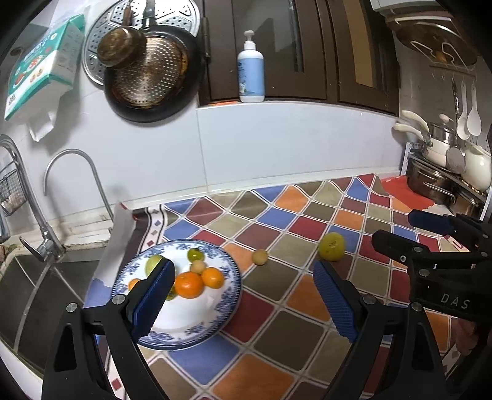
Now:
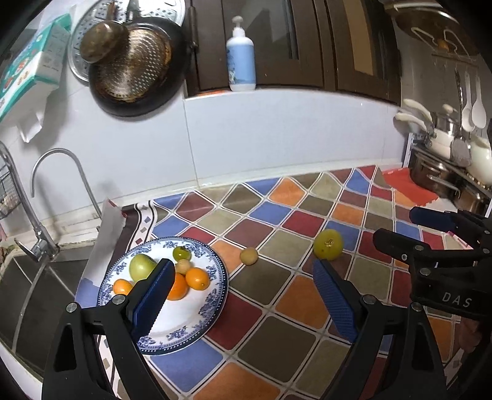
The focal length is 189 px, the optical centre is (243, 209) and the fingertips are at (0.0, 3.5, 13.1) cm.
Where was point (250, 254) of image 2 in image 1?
[260, 255]
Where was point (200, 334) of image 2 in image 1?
[218, 328]
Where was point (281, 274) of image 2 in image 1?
[289, 273]
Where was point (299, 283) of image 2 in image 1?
[306, 281]
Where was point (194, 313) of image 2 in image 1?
[210, 309]
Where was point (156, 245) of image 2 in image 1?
[169, 247]
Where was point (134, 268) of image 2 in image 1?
[150, 268]
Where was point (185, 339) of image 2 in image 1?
[203, 334]
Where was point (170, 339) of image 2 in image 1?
[188, 335]
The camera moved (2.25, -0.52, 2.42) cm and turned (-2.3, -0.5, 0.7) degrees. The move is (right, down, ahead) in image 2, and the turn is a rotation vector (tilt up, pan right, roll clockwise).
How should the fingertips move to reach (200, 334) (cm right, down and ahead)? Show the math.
Same point in image 1: (218, 328)
Lens distortion: too large to triangulate
Depth ≈ 17.9 cm
Right of the camera ≈ -4.9 cm
Down from the camera ≈ 14.4 cm
From the fingertips = (right, down, depth) - fingertips = (-4.9, 14.4, 17.9) - (0.0, 3.5, 13.1) = (-4.9, 10.9, 4.8) cm
Between the fingers? no
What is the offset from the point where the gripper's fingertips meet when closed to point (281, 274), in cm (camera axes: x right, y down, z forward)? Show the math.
Same point in image 1: (289, 273)
Lens distortion: too large to triangulate
Depth ≈ 26.2 cm
Right of the camera ≈ 5.5 cm
Down from the camera ≈ 9.6 cm
From the fingertips = (right, down, depth) - fingertips = (5.5, 9.6, 26.2) - (0.0, 3.5, 13.1) = (5.5, 6.1, 13.1) cm
Between the fingers? no
